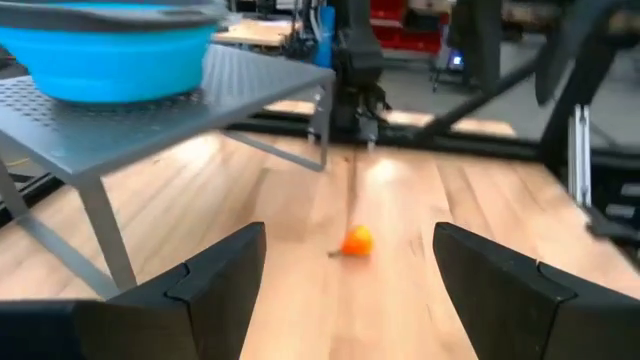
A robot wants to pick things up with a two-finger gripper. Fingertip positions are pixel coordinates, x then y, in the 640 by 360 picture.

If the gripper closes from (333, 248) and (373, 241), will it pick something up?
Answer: Yes

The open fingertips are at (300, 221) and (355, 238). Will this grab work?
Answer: No

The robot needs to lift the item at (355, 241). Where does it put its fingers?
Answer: [[328, 236], [388, 253]]

